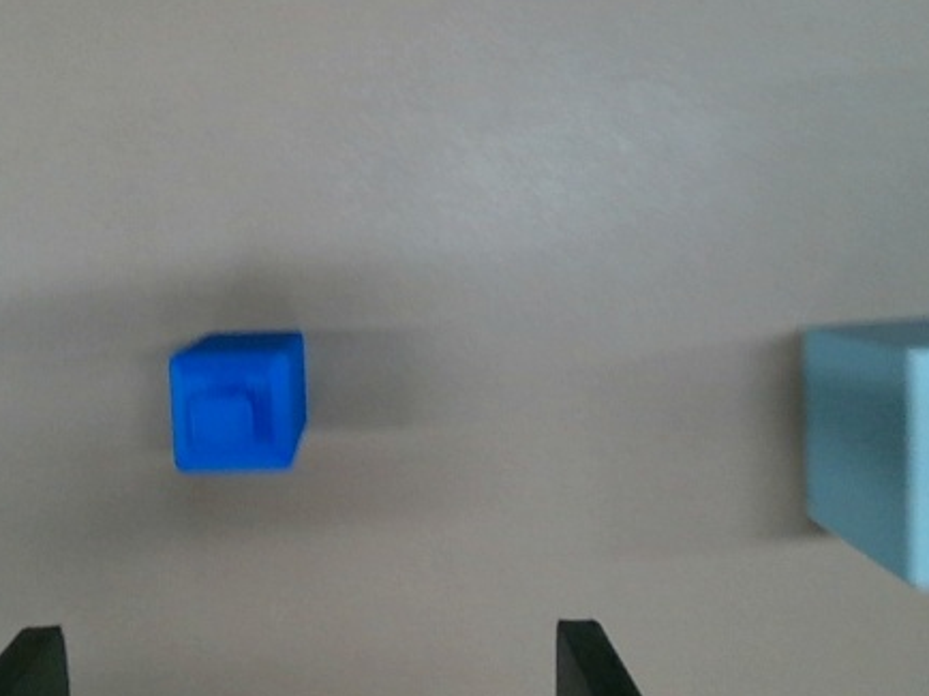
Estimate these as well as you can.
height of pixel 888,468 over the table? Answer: 0.061 m
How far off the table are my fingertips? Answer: 0.222 m
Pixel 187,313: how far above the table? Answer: 0.000 m
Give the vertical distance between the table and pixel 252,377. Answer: 0.067 m
